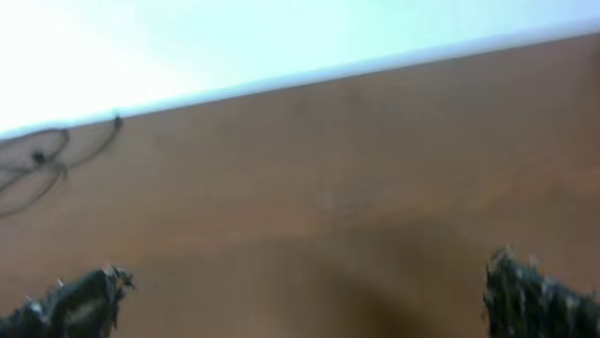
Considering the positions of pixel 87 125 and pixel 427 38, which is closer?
pixel 427 38

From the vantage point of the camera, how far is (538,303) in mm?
74

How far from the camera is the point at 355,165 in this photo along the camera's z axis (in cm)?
49.5

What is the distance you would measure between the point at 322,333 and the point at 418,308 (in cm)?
9.0

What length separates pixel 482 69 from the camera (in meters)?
0.623

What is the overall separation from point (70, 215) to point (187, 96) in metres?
0.288

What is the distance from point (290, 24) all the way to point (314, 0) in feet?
0.176

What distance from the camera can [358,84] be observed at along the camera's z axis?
0.649 metres

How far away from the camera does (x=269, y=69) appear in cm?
65.7

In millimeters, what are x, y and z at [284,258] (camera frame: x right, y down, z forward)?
(-17, 96, 401)

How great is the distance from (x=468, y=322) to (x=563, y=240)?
0.137 m

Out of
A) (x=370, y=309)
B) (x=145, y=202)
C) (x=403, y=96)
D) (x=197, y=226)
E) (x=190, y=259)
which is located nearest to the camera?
(x=370, y=309)

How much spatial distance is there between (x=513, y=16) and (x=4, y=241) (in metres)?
0.848

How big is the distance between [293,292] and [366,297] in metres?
0.071

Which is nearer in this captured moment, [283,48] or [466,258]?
[466,258]

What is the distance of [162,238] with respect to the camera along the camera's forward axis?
446 millimetres

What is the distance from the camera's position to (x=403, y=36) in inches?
25.07

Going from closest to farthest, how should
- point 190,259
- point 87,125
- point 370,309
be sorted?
point 370,309 < point 190,259 < point 87,125

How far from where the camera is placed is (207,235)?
0.440 meters

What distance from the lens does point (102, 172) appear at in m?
0.566

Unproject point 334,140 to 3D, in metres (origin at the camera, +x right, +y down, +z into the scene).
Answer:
(0.050, -0.041, 0.539)

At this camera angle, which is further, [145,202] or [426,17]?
[426,17]

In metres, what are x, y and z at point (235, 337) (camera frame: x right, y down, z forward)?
(-0.060, 0.156, 0.343)
